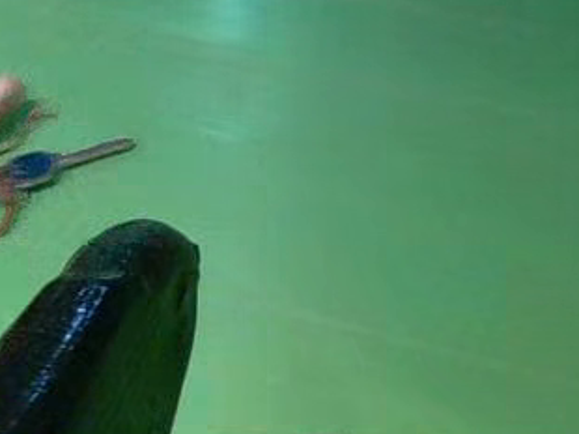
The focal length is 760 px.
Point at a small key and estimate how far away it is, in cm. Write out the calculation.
Pixel: (32, 169)
Edges: (6, 178), (126, 138)
Size in pixels = √((126 - 6)² + (178 - 138)²) = 126 px
Physical size ≈ 4.2 cm
Distance from the camera = focal length × physical size / size in pixels = 760 × 4.2 / 126 = 25.3 cm
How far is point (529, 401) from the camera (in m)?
0.204
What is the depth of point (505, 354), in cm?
21.5
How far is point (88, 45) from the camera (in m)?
0.316
